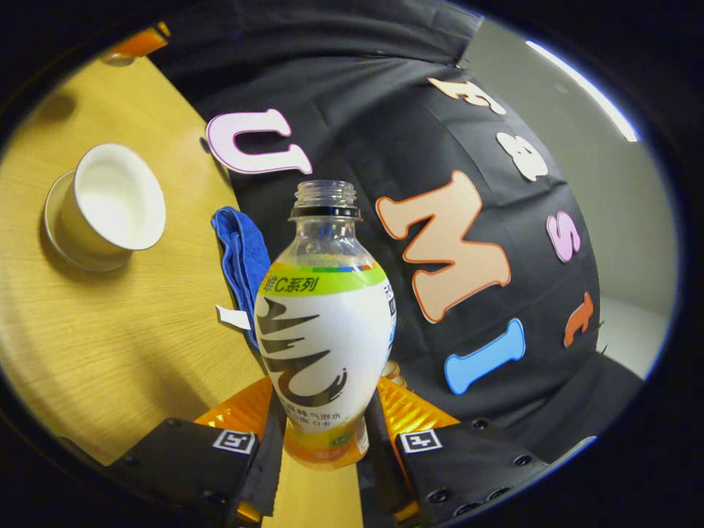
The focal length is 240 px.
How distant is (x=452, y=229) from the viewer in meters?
0.64

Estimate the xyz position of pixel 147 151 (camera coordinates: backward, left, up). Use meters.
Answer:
(-0.228, 0.321, 0.214)

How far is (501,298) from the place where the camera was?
632 millimetres

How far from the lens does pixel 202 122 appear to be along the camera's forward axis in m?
0.51

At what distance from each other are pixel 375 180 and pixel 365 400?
64.8cm

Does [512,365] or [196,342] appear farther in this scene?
[512,365]

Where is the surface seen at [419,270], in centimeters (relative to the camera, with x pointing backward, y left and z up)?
(-62.8, -18.4, -1.9)

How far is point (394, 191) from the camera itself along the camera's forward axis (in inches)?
25.15

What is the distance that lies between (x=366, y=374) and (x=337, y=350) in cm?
2.2

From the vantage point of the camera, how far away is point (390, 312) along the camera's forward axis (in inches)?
3.82

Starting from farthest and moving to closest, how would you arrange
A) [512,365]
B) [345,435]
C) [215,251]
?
1. [512,365]
2. [215,251]
3. [345,435]

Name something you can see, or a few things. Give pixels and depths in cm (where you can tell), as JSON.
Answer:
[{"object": "towel", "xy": [240, 257], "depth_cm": 39.6}, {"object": "open cream teacup", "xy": [108, 202]}, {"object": "uncapped clear plastic water bottle", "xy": [324, 323]}]

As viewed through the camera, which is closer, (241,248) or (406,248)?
(241,248)

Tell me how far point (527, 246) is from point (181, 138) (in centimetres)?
107.7

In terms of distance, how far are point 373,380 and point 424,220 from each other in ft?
2.00

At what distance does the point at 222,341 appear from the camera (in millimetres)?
299

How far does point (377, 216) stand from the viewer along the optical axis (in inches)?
24.83

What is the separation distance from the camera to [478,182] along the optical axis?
66.3 cm
